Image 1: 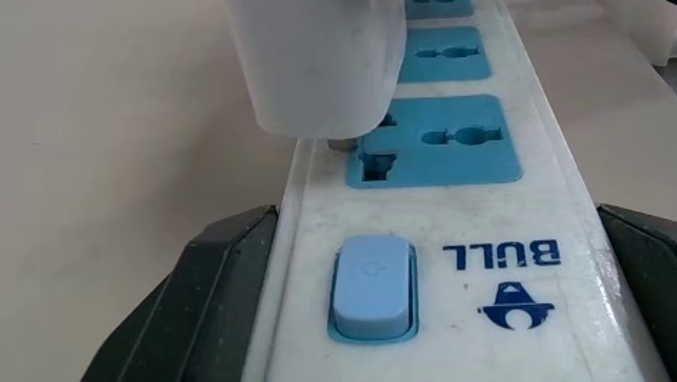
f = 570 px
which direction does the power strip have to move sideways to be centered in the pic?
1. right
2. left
2
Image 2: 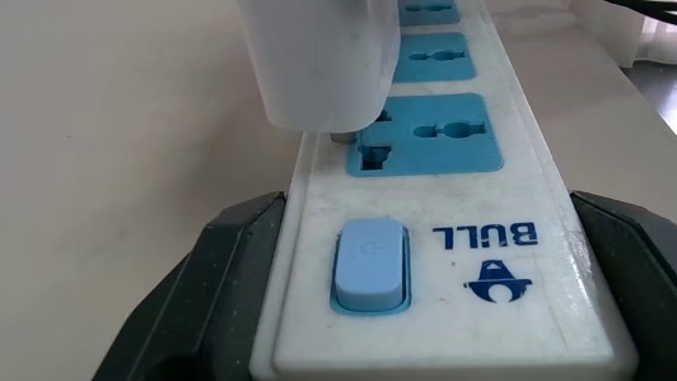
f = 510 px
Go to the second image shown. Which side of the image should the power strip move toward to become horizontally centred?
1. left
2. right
1
